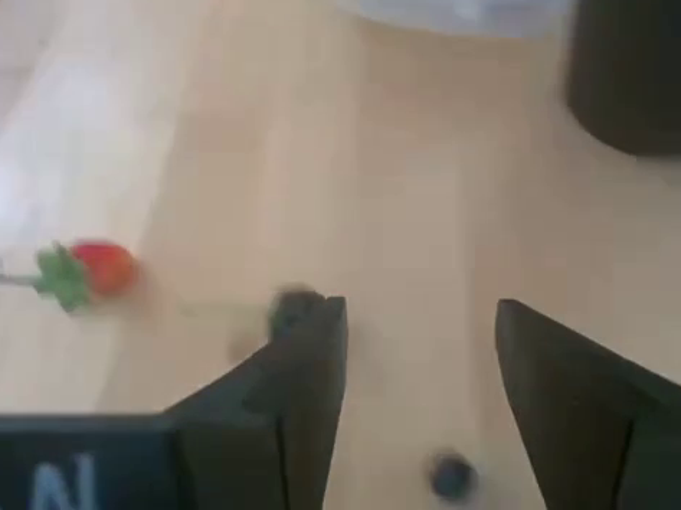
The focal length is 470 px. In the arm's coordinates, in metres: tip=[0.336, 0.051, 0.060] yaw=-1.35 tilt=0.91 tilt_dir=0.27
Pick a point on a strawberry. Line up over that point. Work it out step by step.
Strawberry: at (87, 268)
Going straight down, the gripper lands at: (427, 407)
Offset right in the image ≈ -0.141 m
Offset up in the image ≈ 0.054 m
Image right, in the arm's axes = (cos(yaw), sin(yaw)) = (cos(-1.35), sin(-1.35)) = (0.219, -0.976)
Image up, in the arm's axes = (-sin(yaw), cos(yaw)) = (0.976, 0.219)
Move = offset right × image right + offset up × image up = -0.141 × (0.219, -0.976) + 0.054 × (0.976, 0.219) = (0.022, 0.149) m
Goal = tip + move = (0.336, 0.051) + (0.022, 0.149) = (0.358, 0.200) m
Length of the move = √(0.022² + 0.149²) = 0.151 m
Lined up already (within 0.02 m)? 0.151 ≥ 0.02, so no
